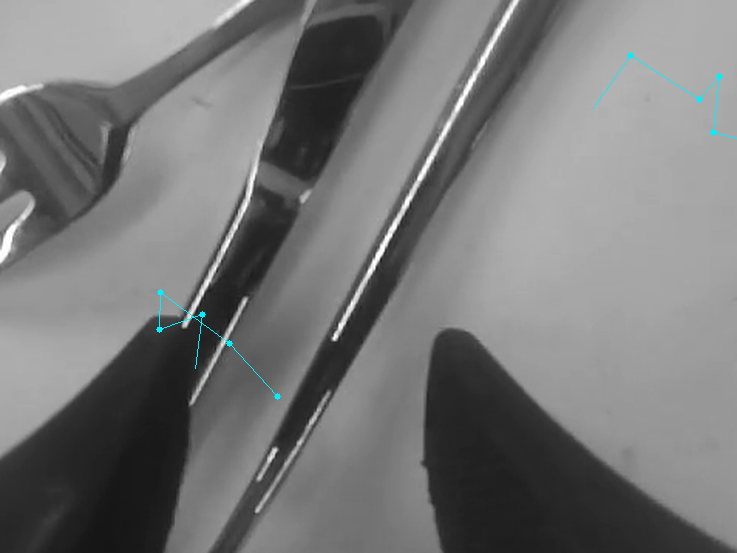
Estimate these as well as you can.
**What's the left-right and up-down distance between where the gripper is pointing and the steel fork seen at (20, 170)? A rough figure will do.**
left 5 centimetres, then up 3 centimetres

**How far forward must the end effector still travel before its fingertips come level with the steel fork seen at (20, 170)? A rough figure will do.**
4 centimetres

